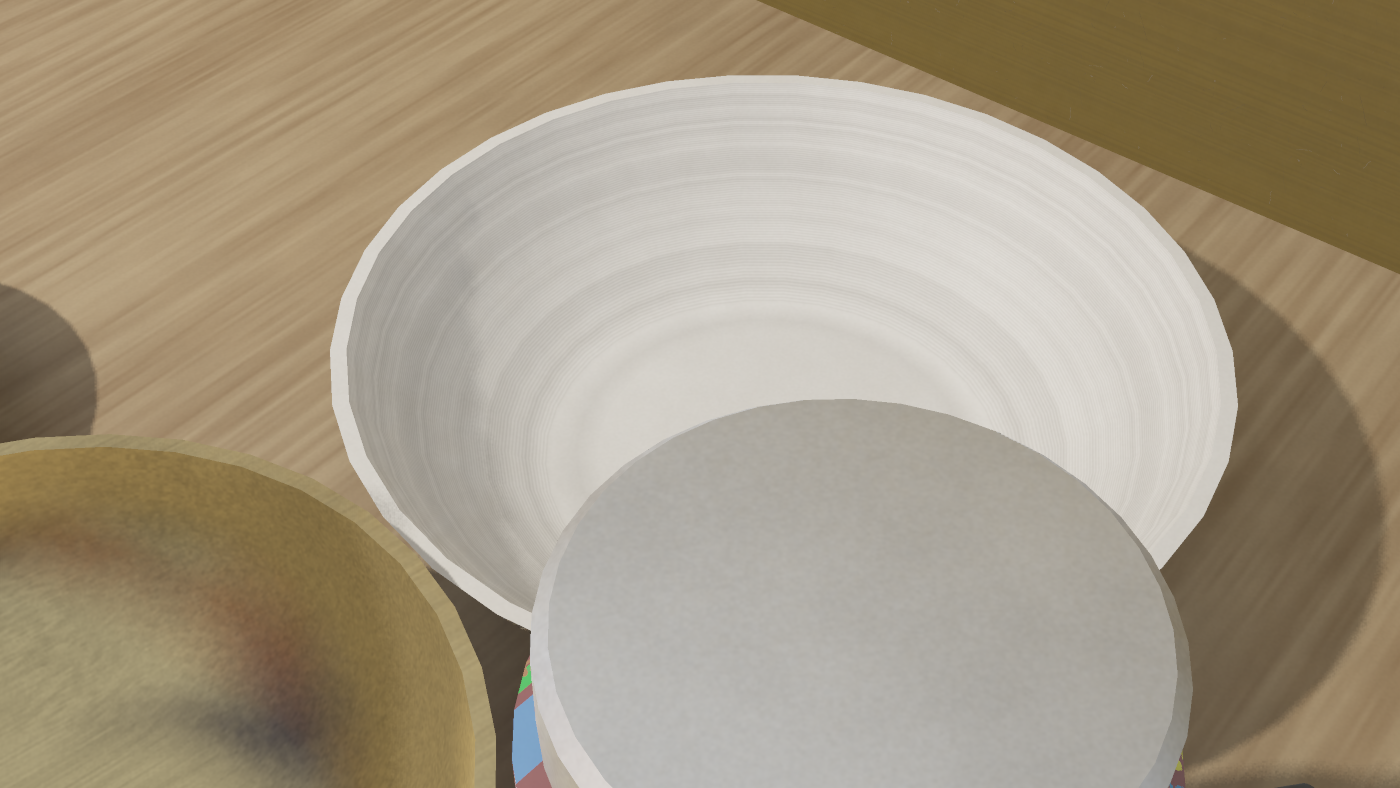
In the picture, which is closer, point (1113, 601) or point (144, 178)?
point (1113, 601)

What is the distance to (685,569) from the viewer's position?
182mm

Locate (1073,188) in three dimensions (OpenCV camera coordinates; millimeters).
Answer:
(79, -43, 350)

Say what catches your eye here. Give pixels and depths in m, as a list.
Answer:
- bowl (761, 294): 0.370 m

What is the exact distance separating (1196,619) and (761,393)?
98mm

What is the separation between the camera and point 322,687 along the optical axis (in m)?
0.279

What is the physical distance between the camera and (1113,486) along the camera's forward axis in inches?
12.24

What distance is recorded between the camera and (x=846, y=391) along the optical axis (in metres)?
0.350

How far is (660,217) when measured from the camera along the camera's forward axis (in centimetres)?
37.1

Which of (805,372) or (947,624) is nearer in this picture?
(947,624)

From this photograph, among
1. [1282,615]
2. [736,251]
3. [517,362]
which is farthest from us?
[736,251]

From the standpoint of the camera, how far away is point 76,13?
46.0 centimetres

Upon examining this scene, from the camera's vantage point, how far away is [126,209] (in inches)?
15.66

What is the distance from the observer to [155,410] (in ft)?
1.145

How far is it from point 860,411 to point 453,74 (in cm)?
27.0

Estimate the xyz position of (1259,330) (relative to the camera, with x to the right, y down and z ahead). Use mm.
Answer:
(126, -14, 371)

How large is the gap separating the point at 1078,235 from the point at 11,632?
221 mm

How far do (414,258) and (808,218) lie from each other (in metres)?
0.092
